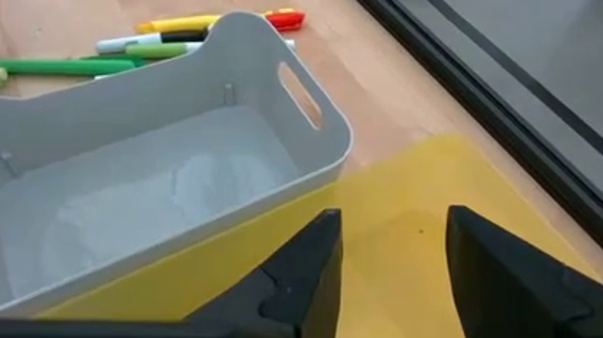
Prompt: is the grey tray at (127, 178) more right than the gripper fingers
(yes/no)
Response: no

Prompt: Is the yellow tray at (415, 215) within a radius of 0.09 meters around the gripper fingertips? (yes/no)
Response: no

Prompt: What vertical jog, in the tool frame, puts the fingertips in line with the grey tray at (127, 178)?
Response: The TCP, moving up or down in gripper coordinates to center on the grey tray at (127, 178), needs to go 70 millimeters down.

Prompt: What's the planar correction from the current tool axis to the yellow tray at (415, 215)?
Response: Go 36 millimeters to the right and 98 millimeters down.

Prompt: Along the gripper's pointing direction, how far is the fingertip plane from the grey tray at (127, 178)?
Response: About 179 millimeters, forward only.

